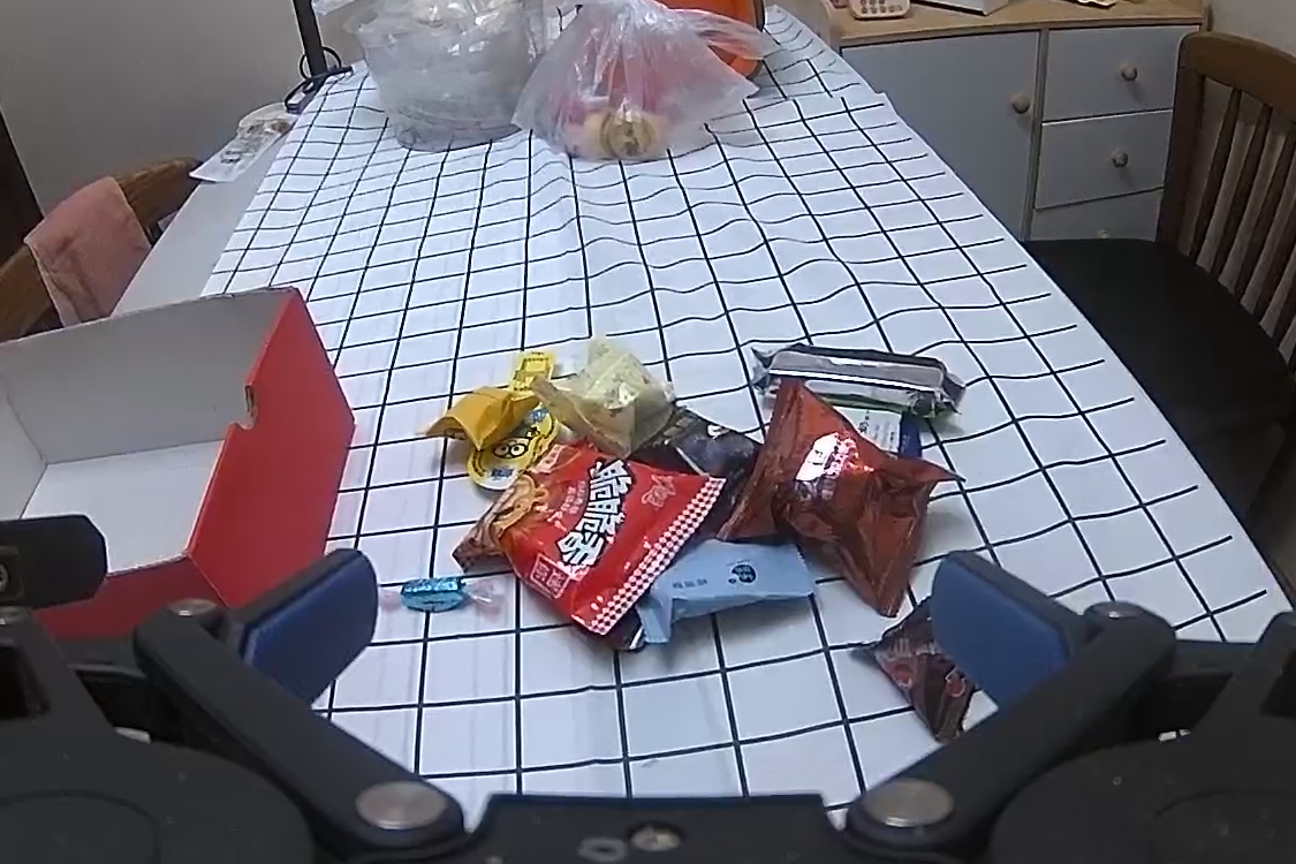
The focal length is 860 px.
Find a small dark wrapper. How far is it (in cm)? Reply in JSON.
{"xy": [851, 501], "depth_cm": 37.8}
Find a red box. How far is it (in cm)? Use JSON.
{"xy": [199, 424], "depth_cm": 52.9}
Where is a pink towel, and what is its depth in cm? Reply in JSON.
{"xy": [90, 247], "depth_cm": 87.4}
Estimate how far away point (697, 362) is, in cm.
54.3
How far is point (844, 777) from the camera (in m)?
0.315
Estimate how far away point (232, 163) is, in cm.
95.2
